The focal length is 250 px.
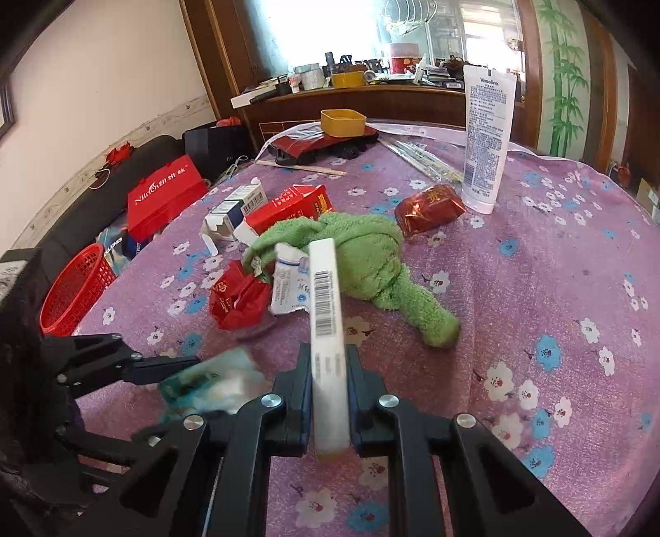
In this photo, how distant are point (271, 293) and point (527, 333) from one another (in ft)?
0.623

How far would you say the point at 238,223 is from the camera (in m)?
0.272

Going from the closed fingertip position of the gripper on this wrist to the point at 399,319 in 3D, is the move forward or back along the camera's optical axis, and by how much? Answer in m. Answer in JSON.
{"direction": "forward", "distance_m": 0.043}

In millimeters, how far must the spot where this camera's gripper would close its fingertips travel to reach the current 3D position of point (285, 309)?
44

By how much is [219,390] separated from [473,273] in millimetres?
207

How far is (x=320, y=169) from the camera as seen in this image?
0.353 metres

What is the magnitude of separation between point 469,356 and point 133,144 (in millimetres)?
1685

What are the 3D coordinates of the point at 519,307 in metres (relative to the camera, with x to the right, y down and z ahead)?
(0.150, 0.017, 0.153)

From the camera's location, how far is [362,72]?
584mm

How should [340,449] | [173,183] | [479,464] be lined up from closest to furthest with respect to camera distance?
[479,464]
[340,449]
[173,183]

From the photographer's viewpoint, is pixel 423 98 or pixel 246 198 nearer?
pixel 246 198

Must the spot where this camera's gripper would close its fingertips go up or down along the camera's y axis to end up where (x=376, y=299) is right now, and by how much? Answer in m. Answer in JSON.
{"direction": "up", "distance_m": 0.027}

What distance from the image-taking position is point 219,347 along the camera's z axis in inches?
7.24

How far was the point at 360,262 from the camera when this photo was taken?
0.508 ft

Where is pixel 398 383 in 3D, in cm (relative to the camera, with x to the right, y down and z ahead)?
(4.5, 6.0, 14.2)

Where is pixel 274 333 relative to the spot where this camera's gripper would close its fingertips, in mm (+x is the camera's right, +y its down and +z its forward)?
(-39, 0, 55)

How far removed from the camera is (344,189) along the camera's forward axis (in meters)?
0.307

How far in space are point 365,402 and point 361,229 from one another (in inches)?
4.18

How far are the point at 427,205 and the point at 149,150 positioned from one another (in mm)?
1394

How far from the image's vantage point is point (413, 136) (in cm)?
39.5

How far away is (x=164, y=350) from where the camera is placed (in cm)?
19.1

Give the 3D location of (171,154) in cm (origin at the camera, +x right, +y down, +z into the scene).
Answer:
(-80.3, -68.3, 101.2)

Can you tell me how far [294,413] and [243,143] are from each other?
1336 millimetres

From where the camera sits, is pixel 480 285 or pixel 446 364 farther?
pixel 480 285

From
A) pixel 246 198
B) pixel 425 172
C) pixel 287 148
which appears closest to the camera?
pixel 246 198

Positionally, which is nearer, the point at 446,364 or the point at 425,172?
the point at 446,364

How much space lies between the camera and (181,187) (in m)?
0.788
